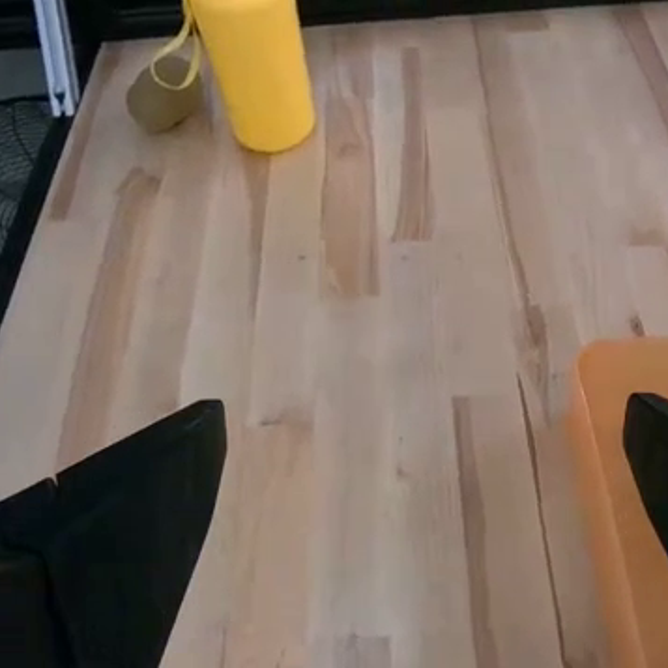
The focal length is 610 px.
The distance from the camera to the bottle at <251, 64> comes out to 444 mm.
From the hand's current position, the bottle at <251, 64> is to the left.
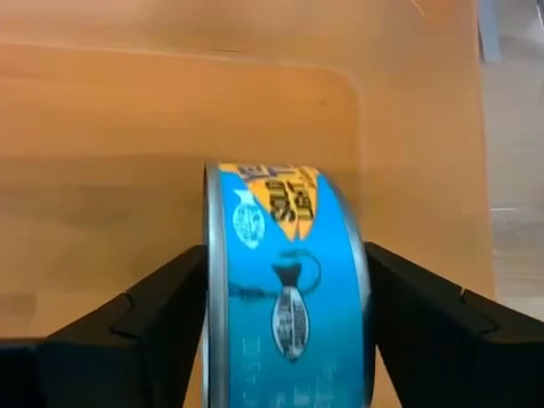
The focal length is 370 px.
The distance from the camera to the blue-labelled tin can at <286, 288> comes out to 81 mm.
